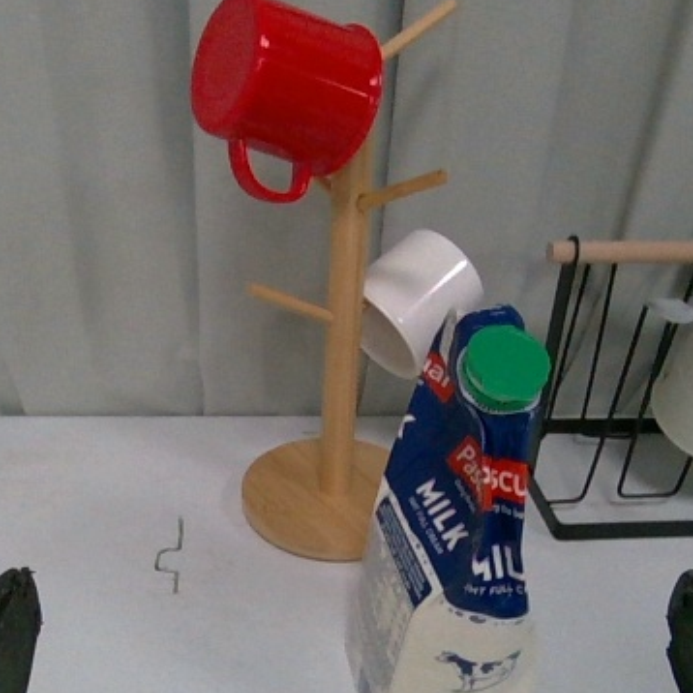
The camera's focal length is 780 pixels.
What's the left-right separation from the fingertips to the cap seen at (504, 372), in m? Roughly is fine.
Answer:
0.07 metres to the right
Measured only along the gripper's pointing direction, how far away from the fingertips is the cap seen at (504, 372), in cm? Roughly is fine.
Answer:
approximately 17 centimetres
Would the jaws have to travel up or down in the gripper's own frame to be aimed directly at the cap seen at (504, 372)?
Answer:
down
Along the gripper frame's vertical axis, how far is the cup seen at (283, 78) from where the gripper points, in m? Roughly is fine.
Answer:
0.03 metres up
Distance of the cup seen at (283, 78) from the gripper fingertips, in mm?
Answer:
approximately 296 millimetres
